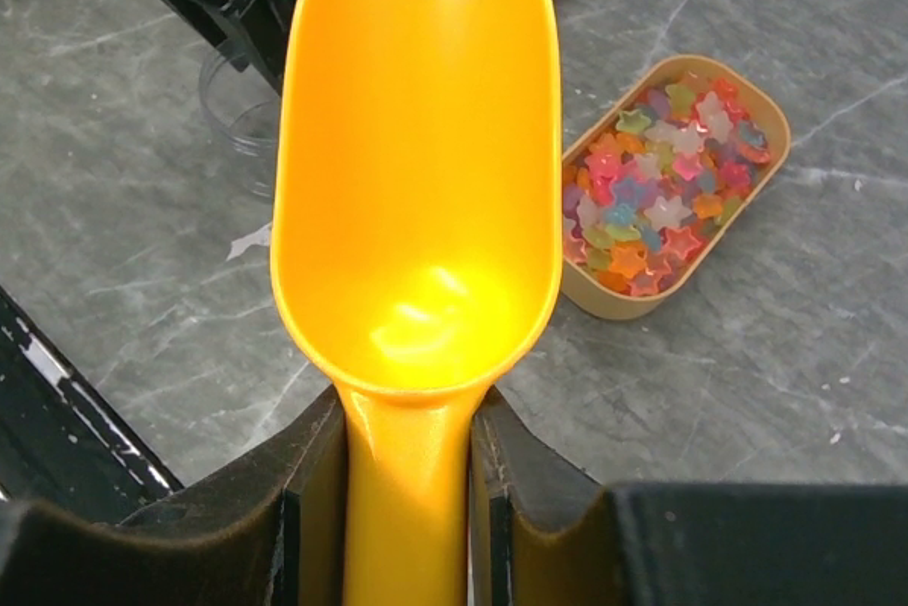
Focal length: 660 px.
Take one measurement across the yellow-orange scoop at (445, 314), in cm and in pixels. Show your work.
True size ≈ 5.3 cm
Edge pixels: (281, 314), (548, 314)
Size in the image = 548 − 281 = 267 px
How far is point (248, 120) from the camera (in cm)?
43.1
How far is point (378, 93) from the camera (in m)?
0.150
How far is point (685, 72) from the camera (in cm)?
44.0
